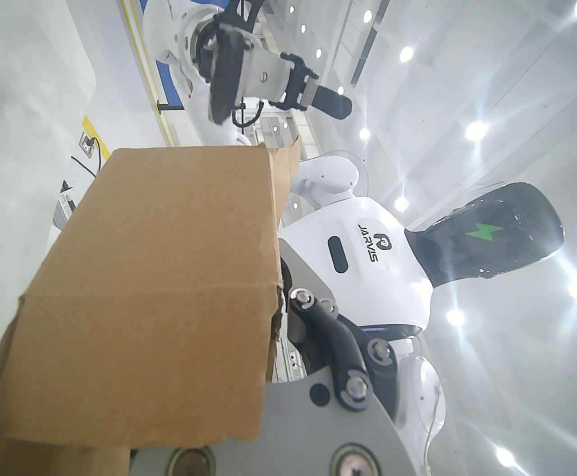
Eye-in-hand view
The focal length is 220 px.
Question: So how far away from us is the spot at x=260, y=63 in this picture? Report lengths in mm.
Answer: 188 mm

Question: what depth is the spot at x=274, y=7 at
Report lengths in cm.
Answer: 620.9 cm

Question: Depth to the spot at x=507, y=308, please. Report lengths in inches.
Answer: 116.5 in

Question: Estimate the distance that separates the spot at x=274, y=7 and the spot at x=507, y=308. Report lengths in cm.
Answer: 955.8 cm

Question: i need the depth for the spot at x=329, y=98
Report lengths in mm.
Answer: 209 mm

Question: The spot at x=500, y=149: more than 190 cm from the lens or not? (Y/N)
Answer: Y

